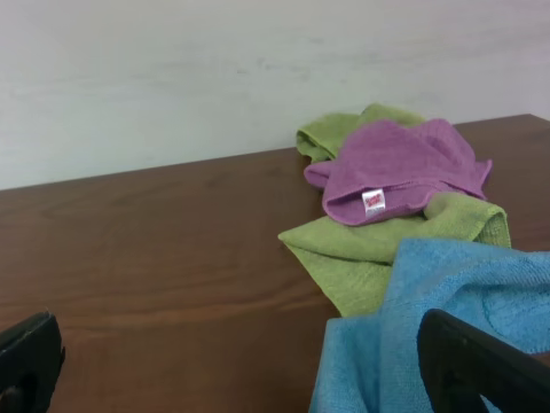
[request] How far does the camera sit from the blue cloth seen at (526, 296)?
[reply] ~26.3cm
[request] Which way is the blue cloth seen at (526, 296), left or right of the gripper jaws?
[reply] right
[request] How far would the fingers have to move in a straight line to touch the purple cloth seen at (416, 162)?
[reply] ~35.3cm
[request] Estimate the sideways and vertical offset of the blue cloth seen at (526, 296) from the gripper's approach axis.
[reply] 20.8cm right, then 9.7cm down
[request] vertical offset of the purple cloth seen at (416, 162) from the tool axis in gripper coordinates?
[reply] 4.8cm down
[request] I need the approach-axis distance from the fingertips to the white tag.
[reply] ~25.6cm
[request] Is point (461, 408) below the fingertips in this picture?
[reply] yes
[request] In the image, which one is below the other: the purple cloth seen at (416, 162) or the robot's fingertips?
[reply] the robot's fingertips
